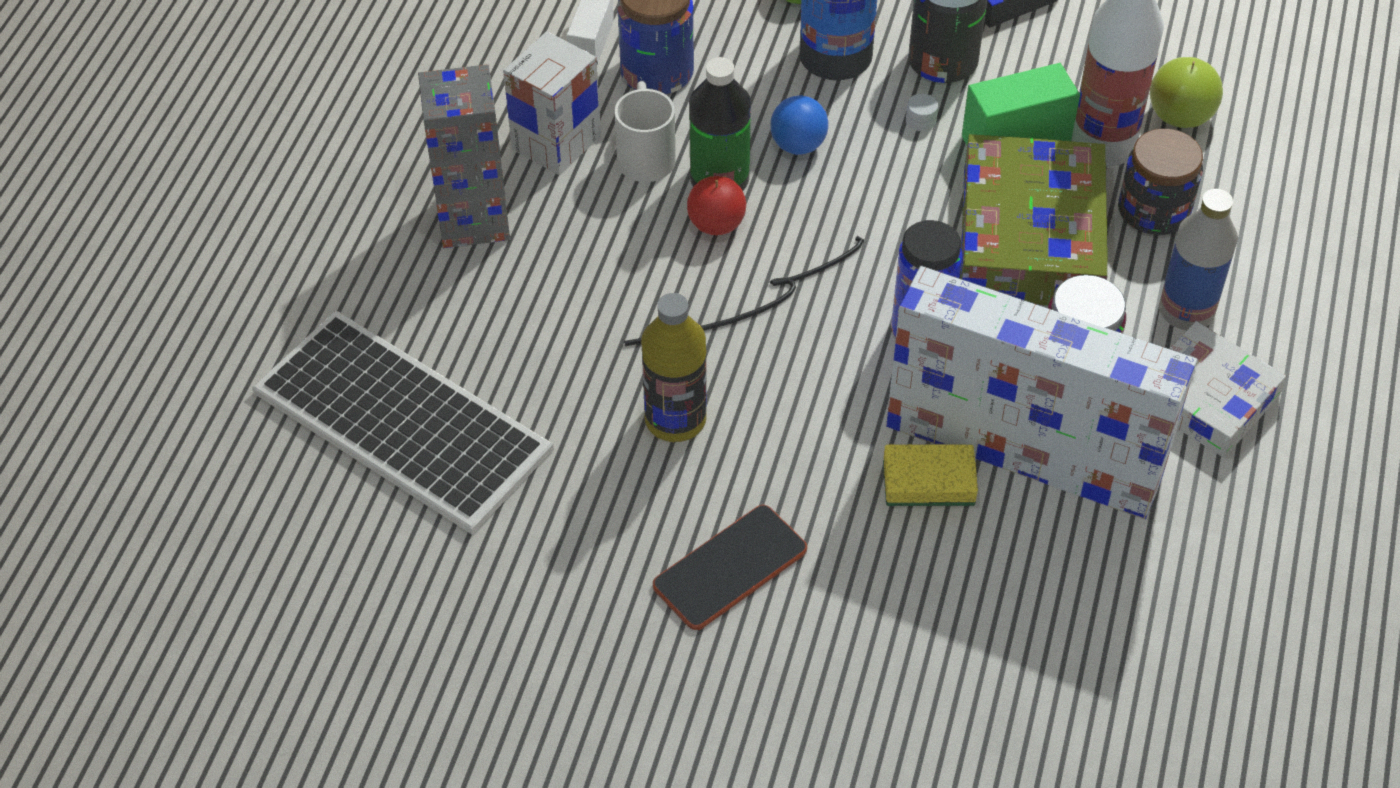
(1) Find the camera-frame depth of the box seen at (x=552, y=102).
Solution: 2.32 meters
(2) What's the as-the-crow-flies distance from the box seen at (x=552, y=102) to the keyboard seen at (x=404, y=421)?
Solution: 0.40 meters
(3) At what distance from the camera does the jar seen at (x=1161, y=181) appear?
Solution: 2.28 meters
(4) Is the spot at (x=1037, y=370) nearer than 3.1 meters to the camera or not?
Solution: Yes
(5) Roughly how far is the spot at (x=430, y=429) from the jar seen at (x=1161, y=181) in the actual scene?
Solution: 0.83 meters
